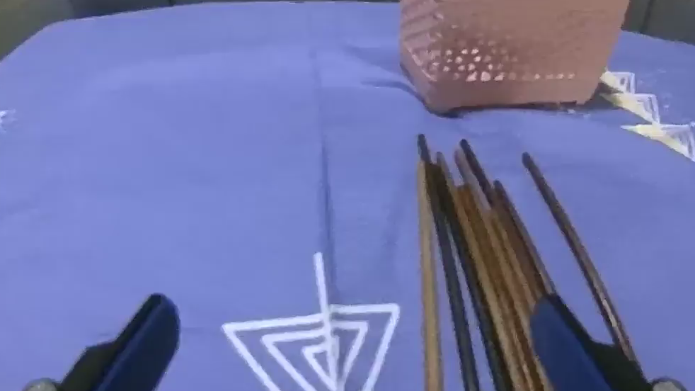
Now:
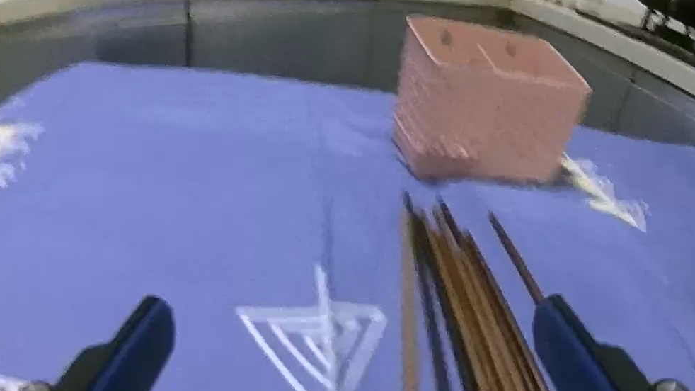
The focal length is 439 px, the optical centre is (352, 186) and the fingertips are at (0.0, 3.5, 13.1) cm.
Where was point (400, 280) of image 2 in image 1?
[418, 257]
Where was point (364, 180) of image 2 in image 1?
[370, 127]
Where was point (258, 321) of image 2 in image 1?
[251, 339]
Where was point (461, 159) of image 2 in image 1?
[484, 86]
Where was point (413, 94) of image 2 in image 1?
[420, 11]
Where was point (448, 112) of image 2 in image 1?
[464, 30]
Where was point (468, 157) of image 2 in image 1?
[493, 83]
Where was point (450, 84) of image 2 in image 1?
out of view
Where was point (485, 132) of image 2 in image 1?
[511, 51]
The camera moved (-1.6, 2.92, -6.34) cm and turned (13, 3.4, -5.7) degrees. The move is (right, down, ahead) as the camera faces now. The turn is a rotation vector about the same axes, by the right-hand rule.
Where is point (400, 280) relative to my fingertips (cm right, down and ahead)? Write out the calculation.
Same point in image 1: (418, 257)
Lens distortion: small
Corrected for the turn = (418, 257) rotated by (-13, -3.4, 5.7) degrees = (382, 369)
Disparity in y = 369 - 280 = 89 px
Pixels from centre = 369 - 186 = 183 px
Depth = (focal length * move down - pixels from centre * move ahead) / disparity = (439 * 2.92 - 183 * (-6.34)) / 89 = (1281.88 - (-1160.22)) / 89 = 2442.1 / 89 = 27.4 cm
Right of the camera: about 3.1 cm
Down from the camera: about 6.0 cm
From the fingertips = (right, down, depth) - fingertips = (3.1, 6.0, 27.4) - (0.0, 3.5, 13.1) = (3.1, 2.5, 14.3) cm
Between the fingers? no
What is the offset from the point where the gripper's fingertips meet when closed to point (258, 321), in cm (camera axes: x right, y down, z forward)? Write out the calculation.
Same point in image 1: (251, 339)
Lens distortion: small
Corrected for the turn = (251, 339) rotated by (-13, -3.4, 5.7) degrees = (188, 452)
Disparity in y = 452 - 321 = 131 px
Pixels from centre = 452 - 186 = 266 px
Depth = (focal length * move down - pixels from centre * move ahead) / disparity = (439 * 2.92 - 266 * (-6.34)) / 131 = (1281.88 - (-1686.44)) / 131 = 2968.32 / 131 = 22.7 cm
Right of the camera: about -5.1 cm
Down from the camera: about 7.3 cm
From the fingertips = (right, down, depth) - fingertips = (-5.1, 7.3, 22.7) - (0.0, 3.5, 13.1) = (-5.1, 3.8, 9.6) cm
Between the fingers? no
